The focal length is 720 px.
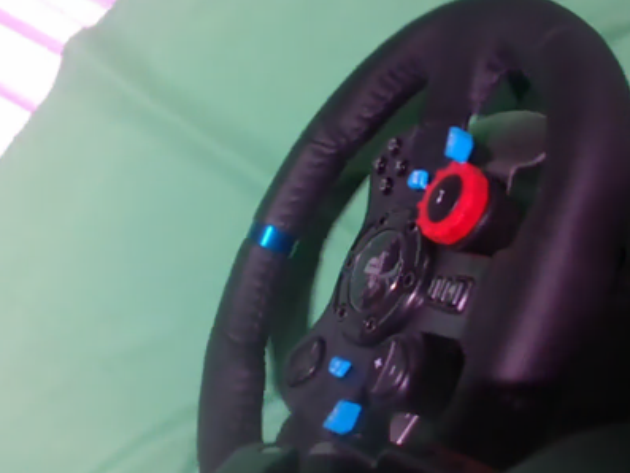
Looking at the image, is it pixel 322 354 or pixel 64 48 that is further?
pixel 64 48

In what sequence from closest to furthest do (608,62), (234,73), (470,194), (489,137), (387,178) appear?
(608,62) → (470,194) → (489,137) → (387,178) → (234,73)

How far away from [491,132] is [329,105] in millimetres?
115

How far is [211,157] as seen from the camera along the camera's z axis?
0.510 meters

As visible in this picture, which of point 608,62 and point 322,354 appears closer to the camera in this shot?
point 608,62

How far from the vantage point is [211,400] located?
0.386 meters

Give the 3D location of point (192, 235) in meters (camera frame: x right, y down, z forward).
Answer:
(-0.085, 0.000, 0.513)

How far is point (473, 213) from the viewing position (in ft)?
0.940

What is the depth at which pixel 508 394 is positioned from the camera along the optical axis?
0.219m

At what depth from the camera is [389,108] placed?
397 mm

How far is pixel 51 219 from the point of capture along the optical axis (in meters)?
0.535

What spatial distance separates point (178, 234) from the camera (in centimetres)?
51.6

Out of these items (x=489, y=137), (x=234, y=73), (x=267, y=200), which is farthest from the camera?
(x=234, y=73)

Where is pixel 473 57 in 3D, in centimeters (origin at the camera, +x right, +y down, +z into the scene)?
(7.1, -8.0, 31.6)

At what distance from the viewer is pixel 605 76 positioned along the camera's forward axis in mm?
242

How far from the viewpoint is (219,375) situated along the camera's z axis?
394 millimetres

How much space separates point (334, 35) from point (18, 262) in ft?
0.909

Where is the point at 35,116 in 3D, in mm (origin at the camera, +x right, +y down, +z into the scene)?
(-197, -85, 538)

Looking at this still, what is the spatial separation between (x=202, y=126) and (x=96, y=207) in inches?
3.78

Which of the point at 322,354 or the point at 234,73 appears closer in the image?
the point at 322,354

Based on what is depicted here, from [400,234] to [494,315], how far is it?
0.102 meters

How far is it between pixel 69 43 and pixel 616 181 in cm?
41.5

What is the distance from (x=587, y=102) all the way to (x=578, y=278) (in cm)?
6.3
